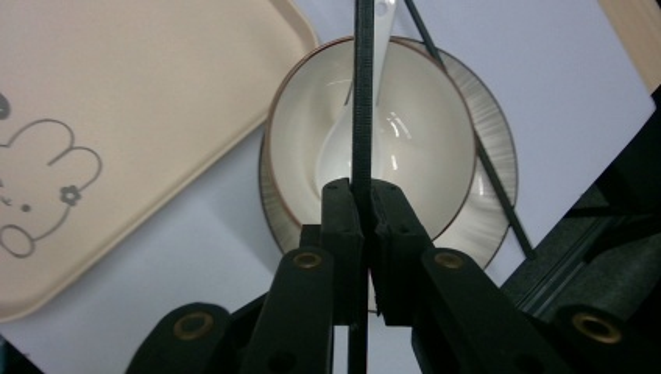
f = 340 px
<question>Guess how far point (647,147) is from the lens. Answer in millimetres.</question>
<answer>Approximately 574 mm.</answer>
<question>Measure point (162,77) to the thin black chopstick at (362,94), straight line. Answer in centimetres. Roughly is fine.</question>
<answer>Approximately 17 cm.</answer>
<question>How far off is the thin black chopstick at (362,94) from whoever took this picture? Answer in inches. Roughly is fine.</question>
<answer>Approximately 4 in.</answer>
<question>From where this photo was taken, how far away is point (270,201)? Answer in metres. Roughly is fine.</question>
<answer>Approximately 0.20 m.</answer>
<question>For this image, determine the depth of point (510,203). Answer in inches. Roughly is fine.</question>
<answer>Approximately 9 in.</answer>
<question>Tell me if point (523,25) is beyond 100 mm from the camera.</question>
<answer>Yep.</answer>
